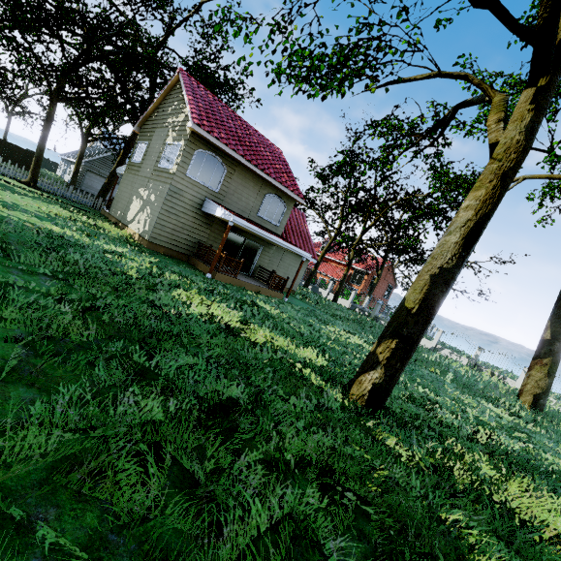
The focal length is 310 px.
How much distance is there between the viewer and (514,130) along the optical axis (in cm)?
666

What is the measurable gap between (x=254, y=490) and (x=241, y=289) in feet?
43.1

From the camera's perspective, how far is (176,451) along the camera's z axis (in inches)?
113

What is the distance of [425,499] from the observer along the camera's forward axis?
4118 millimetres

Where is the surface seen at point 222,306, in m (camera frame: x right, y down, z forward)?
(-1.81, 0.81, 9.46)

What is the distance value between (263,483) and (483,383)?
18173 millimetres

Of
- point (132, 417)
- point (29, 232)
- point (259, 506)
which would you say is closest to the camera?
point (259, 506)

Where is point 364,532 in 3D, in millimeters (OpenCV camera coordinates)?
(830, 2501, 3066)

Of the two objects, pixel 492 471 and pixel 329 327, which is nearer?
pixel 492 471

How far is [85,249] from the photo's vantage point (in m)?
8.96

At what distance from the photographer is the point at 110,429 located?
288cm

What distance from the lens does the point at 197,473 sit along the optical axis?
284 cm

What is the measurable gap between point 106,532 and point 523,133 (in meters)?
8.96

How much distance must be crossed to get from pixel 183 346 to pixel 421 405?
22.9 ft

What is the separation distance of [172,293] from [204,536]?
7.20 m

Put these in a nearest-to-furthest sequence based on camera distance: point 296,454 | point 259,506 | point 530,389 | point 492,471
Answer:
point 259,506
point 296,454
point 492,471
point 530,389

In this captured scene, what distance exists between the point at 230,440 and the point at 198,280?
30.1ft

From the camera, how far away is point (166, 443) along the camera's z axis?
3.03 m

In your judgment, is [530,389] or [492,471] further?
[530,389]

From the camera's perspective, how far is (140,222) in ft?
53.8

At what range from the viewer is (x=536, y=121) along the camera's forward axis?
6.65m

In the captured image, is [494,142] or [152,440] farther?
[494,142]

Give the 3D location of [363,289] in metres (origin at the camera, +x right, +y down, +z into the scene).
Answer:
(13.22, 1.43, 50.11)
